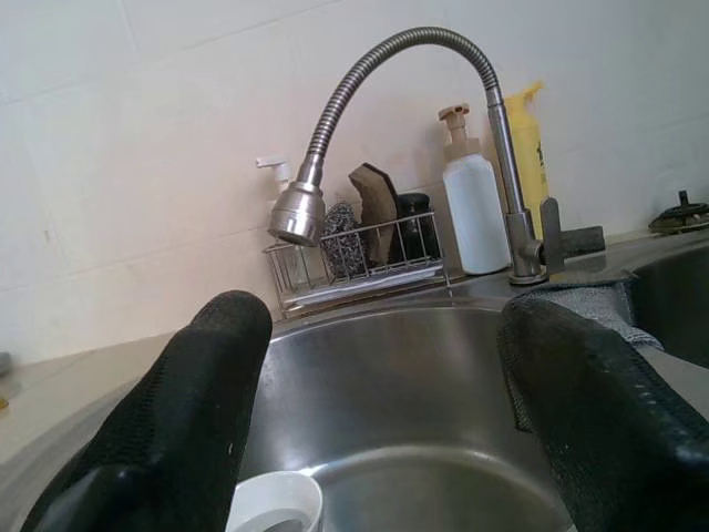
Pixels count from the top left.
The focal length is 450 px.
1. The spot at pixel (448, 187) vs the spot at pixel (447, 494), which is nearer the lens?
the spot at pixel (447, 494)
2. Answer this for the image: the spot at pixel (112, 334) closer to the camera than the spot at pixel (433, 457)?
no
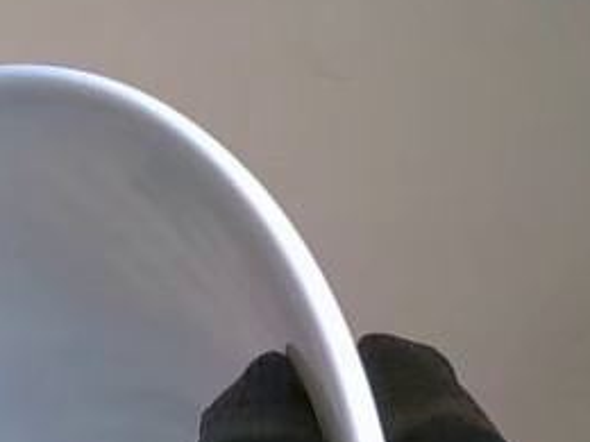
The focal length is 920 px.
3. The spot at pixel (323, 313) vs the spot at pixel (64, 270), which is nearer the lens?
the spot at pixel (323, 313)
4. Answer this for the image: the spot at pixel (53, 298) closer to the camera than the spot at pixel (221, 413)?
no
